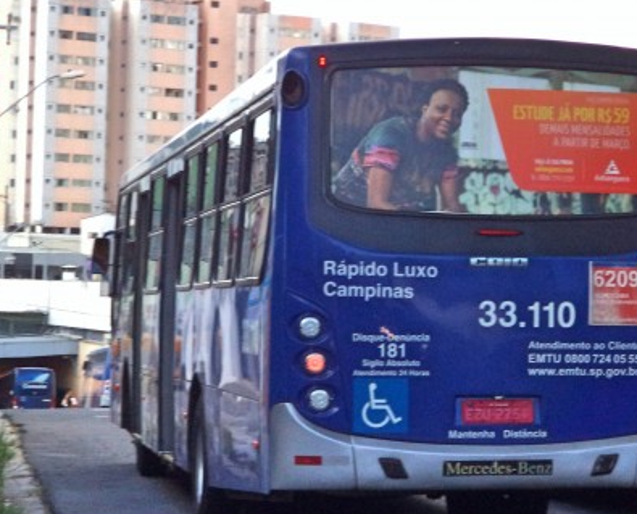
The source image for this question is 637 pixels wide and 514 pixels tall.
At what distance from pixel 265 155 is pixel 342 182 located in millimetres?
827

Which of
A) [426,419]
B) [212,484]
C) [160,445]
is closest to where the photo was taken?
[426,419]

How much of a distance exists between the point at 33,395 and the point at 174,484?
4595cm

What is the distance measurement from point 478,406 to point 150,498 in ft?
21.2

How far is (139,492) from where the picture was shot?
17102 mm

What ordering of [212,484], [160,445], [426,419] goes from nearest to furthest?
[426,419]
[212,484]
[160,445]

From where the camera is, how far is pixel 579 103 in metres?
10.7

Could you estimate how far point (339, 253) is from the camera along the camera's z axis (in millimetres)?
10524

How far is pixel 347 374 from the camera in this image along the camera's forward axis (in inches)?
412

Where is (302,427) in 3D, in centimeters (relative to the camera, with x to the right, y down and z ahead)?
(-9, 94, 1042)

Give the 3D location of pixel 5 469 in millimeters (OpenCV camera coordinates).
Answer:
(-3269, 2225, 19865)

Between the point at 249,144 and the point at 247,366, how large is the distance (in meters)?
1.51

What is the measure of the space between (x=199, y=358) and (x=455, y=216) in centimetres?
368

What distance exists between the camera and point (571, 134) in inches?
422

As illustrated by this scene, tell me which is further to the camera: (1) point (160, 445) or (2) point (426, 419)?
(1) point (160, 445)

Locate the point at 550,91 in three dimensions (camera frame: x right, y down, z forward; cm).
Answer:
(132, -94, 1075)

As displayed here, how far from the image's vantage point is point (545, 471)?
10506 millimetres

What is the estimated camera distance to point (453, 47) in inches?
421

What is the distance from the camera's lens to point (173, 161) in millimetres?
16128

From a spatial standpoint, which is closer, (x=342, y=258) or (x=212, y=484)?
(x=342, y=258)

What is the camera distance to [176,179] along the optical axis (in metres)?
15.9

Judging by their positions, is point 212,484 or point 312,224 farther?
point 212,484

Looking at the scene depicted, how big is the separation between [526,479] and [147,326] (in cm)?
758
